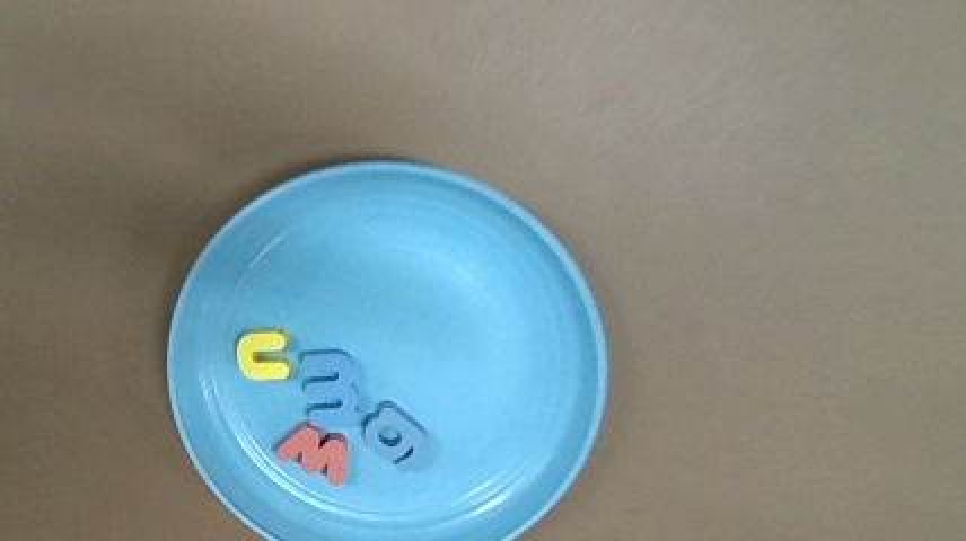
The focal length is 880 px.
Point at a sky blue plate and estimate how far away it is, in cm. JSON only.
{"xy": [407, 267], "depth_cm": 39.8}
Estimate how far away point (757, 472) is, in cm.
41.9
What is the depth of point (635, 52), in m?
0.374
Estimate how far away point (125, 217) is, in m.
0.404
